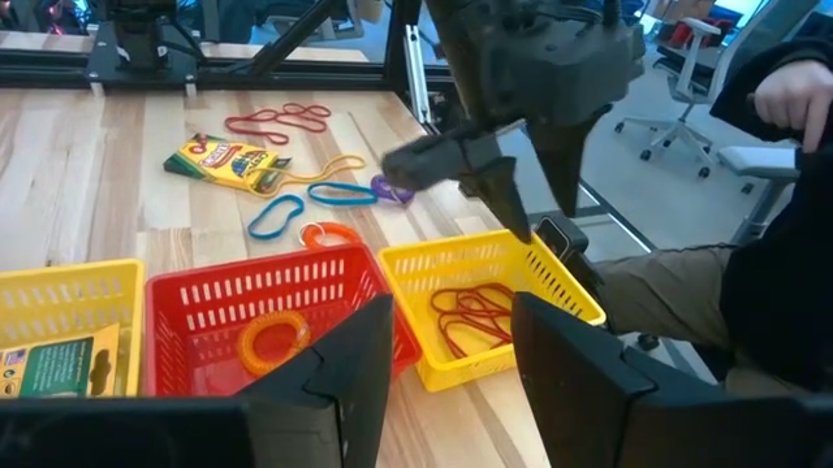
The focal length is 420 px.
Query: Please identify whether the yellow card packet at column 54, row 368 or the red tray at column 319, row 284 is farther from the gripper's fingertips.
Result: yellow card packet
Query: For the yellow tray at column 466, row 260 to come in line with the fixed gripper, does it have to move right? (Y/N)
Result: N
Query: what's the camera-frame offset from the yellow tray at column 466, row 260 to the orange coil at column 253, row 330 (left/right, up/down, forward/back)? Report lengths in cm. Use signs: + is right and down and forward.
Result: (-16.6, +4.9, -6.7)
